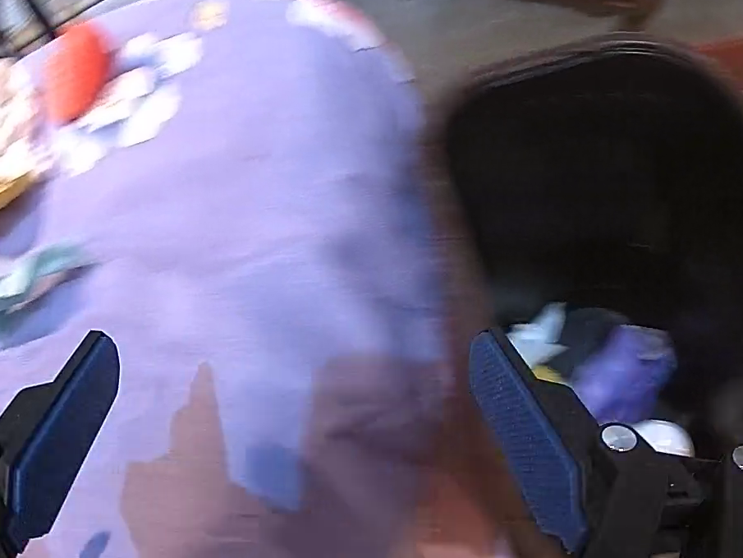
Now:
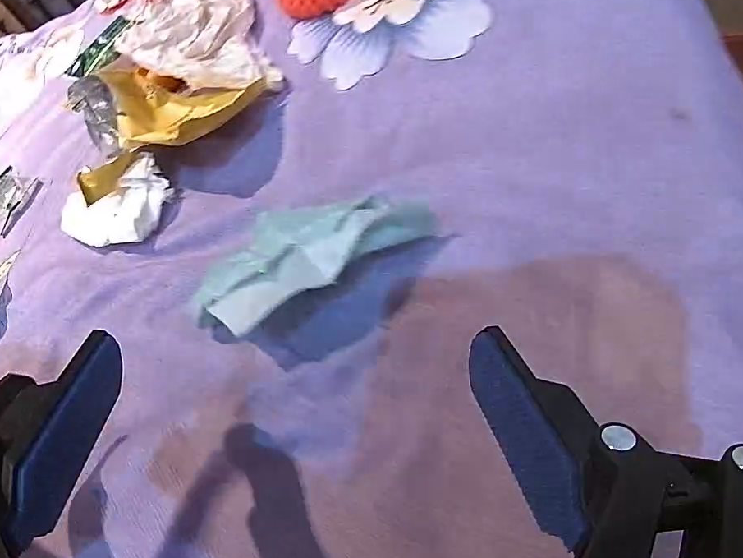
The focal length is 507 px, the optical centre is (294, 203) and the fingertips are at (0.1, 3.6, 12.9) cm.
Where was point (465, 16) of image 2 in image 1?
[161, 107]
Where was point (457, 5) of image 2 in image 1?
[160, 98]
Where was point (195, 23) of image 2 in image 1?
out of view
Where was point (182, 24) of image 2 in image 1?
out of view
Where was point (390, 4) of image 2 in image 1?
[120, 104]
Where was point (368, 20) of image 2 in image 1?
[103, 119]
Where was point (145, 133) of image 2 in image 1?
out of view
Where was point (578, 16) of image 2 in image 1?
[231, 93]
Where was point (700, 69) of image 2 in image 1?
[298, 117]
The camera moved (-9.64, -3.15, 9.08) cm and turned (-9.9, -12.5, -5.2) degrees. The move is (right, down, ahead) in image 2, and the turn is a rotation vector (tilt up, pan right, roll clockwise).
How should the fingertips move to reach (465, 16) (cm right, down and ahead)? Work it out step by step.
Match in image 1: (161, 107)
Lens distortion: too large to triangulate
Depth by eye ≈ 23.2 cm
Right of the camera ≈ 8.6 cm
Down from the camera ≈ -9.3 cm
From the fingertips = (right, down, depth) − fingertips = (8.6, -9.3, 23.2) − (0.1, 3.6, 12.9) = (8.5, -12.9, 10.3) cm
Is that point where the fingertips would close? no
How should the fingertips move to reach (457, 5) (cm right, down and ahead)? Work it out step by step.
Match in image 1: (160, 98)
Lens distortion: too large to triangulate
Depth by eye ≈ 23.9 cm
Right of the camera ≈ 8.5 cm
Down from the camera ≈ -10.3 cm
From the fingertips = (right, down, depth) − fingertips = (8.5, -10.3, 23.9) − (0.1, 3.6, 12.9) = (8.4, -13.9, 11.0) cm
Is that point where the fingertips would close? no
